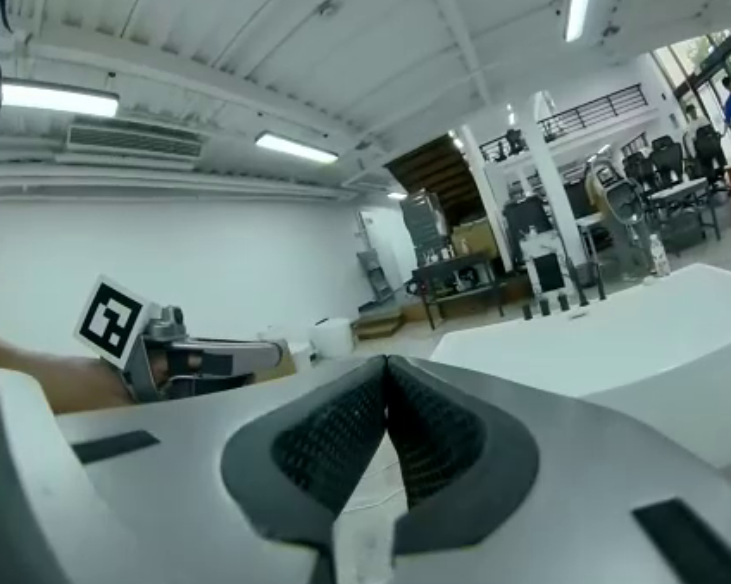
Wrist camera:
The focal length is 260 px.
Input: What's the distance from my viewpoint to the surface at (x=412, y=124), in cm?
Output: Looks like 319.9 centimeters.
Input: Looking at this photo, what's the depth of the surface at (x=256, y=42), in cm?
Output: The depth is 129.1 centimeters.
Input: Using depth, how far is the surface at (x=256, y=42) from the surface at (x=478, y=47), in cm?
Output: They're about 213.3 centimeters apart.
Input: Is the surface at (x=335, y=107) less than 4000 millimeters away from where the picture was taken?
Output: Yep
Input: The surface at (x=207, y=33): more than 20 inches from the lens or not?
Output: Yep
